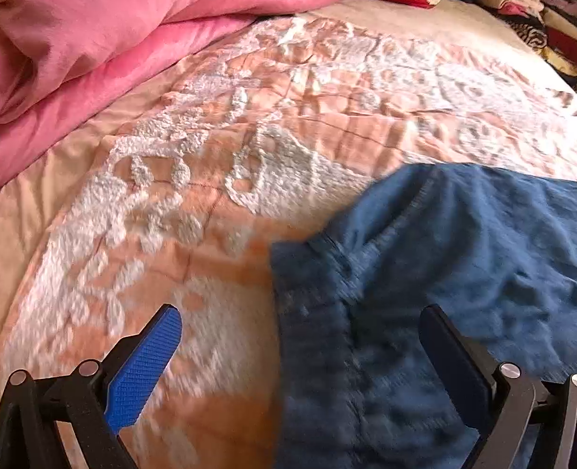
(1) At what distance from the camera does point x=527, y=336 appear, in centimetres?
Solution: Around 12.5 cm
(2) Is point x=397, y=461 farther from the camera than point x=501, y=184, or is it the other way around?
Solution: Point x=501, y=184
(3) What's the depth of point x=156, y=298 in this frame, in centimetres?
Solution: Around 16.5 cm
(4) What's the depth of point x=433, y=20 in this frame, in centimetres?
Solution: Around 56.6 cm
(5) What is the true 3D distance from point x=397, y=461 to point x=433, y=20, in centimetres?
Solution: Around 90.8 cm
